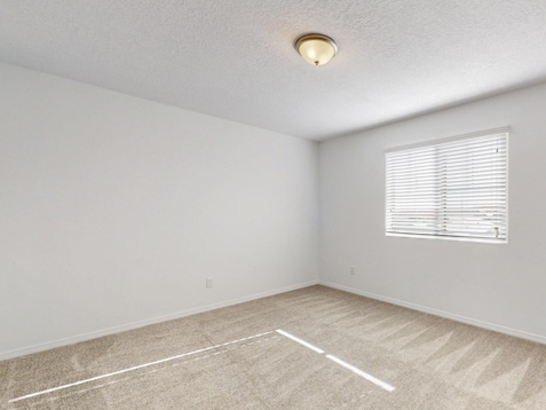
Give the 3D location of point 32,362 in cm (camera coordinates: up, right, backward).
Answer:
(-132, -200, -237)

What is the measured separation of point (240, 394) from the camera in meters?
1.89

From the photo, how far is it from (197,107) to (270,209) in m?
1.74

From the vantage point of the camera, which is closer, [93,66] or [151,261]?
[93,66]

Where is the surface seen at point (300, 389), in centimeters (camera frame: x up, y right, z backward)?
(-131, 20, -192)

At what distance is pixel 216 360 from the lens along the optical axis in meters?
2.36

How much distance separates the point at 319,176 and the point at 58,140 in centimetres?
358

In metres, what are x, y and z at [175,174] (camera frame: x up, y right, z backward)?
(0.36, -1.15, -3.41)

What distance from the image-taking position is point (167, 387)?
200 centimetres

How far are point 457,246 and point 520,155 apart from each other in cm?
112

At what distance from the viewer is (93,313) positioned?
2.84 m

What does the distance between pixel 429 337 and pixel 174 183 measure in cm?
324

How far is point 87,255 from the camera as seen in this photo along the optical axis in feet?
9.33

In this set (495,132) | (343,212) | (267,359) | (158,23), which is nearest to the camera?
(158,23)

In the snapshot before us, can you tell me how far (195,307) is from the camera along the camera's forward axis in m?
3.50

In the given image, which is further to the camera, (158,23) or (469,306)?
(469,306)

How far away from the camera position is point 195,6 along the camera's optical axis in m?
1.77

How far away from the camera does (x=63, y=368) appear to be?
89.4 inches

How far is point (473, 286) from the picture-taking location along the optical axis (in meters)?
2.98

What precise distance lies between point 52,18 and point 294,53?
5.39 feet

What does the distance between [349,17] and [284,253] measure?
3312 millimetres

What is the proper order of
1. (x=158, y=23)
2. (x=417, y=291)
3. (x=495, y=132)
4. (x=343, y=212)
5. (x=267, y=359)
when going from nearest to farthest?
1. (x=158, y=23)
2. (x=267, y=359)
3. (x=495, y=132)
4. (x=417, y=291)
5. (x=343, y=212)

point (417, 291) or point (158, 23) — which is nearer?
point (158, 23)
